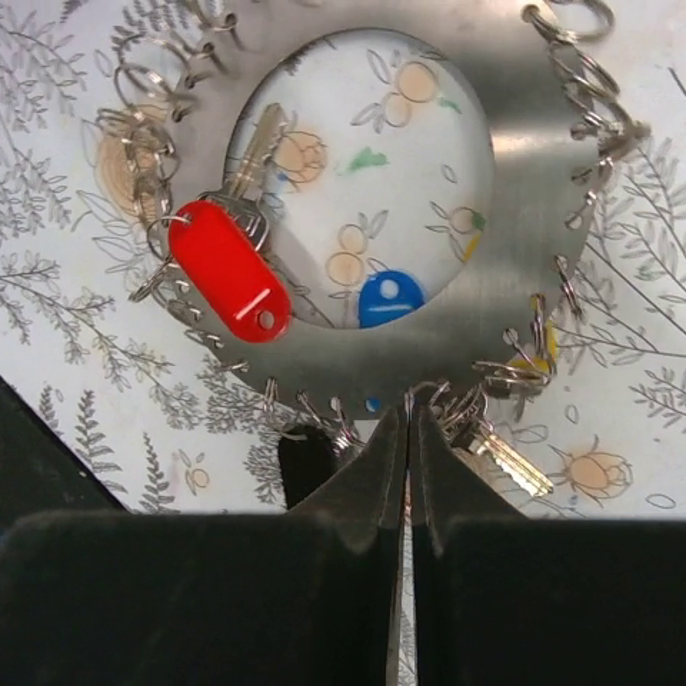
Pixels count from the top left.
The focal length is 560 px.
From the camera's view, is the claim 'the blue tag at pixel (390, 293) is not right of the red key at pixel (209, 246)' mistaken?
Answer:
yes
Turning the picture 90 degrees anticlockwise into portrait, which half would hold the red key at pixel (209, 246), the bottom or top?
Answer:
bottom
